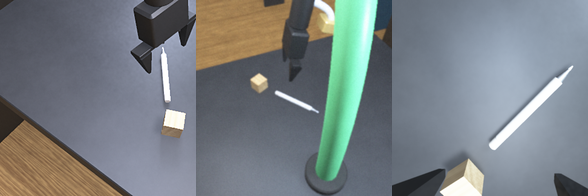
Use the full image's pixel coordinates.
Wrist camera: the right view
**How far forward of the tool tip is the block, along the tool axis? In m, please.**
0.066

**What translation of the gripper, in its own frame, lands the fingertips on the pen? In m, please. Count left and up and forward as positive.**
-0.025, +0.036, +0.078

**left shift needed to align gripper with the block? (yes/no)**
Yes

